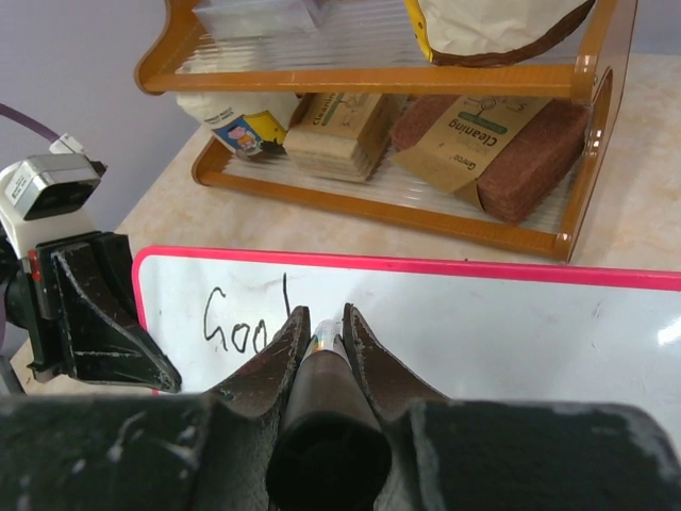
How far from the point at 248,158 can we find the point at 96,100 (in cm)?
28.1

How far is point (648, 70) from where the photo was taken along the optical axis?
0.406 metres

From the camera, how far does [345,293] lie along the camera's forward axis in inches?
8.10

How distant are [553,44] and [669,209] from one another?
0.595ft

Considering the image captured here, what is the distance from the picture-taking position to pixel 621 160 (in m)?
0.374

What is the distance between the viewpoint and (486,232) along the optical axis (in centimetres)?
37.1

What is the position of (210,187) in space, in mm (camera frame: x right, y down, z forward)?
(-193, -105, 617)

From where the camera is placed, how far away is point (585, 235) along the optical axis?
1.167 ft

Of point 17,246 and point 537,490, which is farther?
point 17,246

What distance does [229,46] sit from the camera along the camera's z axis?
479mm

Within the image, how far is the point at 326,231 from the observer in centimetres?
48.1

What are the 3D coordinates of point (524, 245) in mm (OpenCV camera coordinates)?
(155, -12, 350)

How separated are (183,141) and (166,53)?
0.258 metres

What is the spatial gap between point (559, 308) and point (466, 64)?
7.75 inches

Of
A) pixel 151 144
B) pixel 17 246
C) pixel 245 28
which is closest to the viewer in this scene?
pixel 17 246

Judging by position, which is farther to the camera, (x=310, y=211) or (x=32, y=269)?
(x=310, y=211)

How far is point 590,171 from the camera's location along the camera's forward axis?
33.8 centimetres

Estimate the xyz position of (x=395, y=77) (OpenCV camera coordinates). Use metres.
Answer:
(0.041, -0.137, 0.312)

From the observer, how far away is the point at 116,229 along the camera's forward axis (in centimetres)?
72.9

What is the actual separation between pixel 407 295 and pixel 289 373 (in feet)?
0.344

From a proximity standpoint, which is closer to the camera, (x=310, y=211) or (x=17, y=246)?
(x=17, y=246)

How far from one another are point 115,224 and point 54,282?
0.496m

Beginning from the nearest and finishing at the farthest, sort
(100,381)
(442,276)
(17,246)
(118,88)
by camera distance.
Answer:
1. (442,276)
2. (17,246)
3. (100,381)
4. (118,88)
